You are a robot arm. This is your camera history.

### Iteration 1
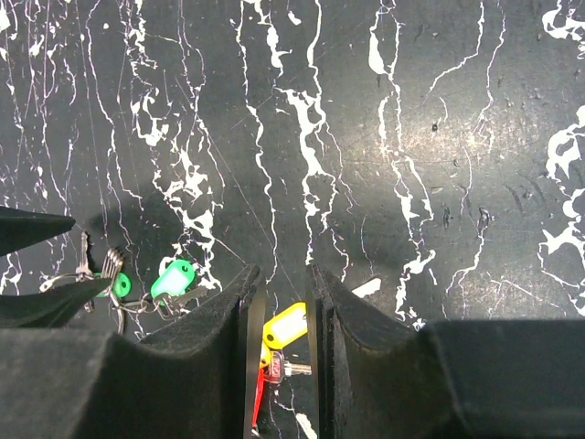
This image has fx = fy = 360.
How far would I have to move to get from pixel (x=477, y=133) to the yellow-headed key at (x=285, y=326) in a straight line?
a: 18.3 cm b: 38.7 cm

a

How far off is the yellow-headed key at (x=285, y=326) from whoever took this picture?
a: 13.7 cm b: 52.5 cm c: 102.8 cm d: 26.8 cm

d


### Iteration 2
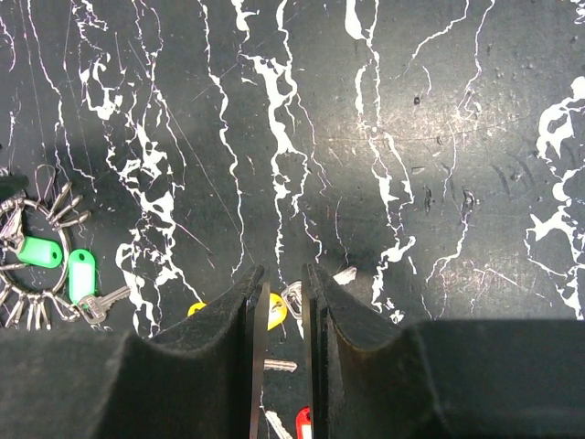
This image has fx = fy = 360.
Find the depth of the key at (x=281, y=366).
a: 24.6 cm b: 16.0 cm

a

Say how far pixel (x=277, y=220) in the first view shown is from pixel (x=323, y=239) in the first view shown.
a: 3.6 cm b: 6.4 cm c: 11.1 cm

a

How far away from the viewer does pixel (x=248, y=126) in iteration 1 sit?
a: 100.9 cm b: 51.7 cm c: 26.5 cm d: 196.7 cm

c

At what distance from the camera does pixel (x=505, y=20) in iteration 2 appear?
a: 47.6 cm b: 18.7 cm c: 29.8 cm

b

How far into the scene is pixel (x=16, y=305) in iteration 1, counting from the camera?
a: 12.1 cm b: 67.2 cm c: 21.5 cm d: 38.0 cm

c

